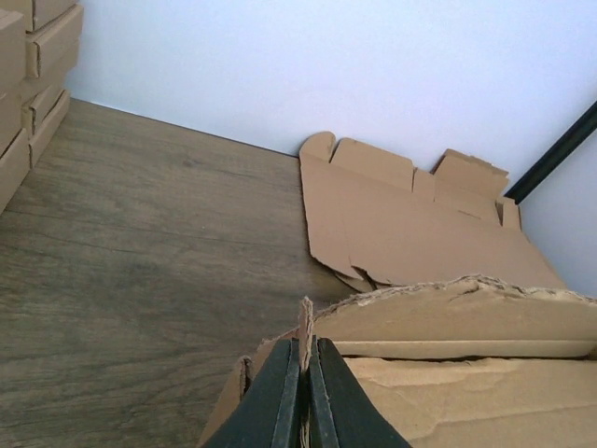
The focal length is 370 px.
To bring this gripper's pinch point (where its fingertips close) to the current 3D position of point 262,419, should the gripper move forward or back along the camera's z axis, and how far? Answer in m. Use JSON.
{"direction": "back", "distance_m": 0.039}

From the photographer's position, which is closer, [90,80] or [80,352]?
[80,352]

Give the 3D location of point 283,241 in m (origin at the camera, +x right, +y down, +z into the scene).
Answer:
(-0.024, 0.017, 0.459)

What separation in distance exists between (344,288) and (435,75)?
0.423 metres

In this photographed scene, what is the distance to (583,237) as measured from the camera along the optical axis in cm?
75.0

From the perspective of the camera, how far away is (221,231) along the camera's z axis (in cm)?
42.4

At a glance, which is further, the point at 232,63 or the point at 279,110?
the point at 279,110

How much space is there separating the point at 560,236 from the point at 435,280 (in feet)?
1.500

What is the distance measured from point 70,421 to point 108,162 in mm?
289

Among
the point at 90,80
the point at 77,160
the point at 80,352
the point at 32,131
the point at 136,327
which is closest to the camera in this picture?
the point at 80,352

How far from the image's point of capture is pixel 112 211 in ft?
1.237

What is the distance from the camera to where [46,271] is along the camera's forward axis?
0.988ft

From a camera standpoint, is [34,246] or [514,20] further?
[514,20]

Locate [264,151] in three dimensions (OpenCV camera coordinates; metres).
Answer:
(-0.062, -0.125, 0.605)

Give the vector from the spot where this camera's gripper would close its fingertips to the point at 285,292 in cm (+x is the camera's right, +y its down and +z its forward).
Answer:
(-1.8, 3.6, 30.3)

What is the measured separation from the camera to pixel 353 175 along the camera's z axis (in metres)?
0.666

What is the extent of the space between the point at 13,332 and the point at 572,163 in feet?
3.238

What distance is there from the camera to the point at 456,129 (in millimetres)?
721

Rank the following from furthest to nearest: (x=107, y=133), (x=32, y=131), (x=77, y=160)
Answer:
(x=107, y=133), (x=77, y=160), (x=32, y=131)

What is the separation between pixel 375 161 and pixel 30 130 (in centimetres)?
53.0

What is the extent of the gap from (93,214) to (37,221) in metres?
0.048

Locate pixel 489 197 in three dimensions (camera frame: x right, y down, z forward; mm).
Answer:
(420, -67, 816)

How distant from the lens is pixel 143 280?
0.334 meters

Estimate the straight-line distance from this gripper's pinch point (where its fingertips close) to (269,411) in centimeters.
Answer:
3.8

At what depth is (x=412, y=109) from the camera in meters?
0.665

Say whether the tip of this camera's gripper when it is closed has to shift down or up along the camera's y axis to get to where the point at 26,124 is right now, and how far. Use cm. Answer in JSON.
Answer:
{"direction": "up", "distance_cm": 13.0}

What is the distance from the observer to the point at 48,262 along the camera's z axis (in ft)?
1.009
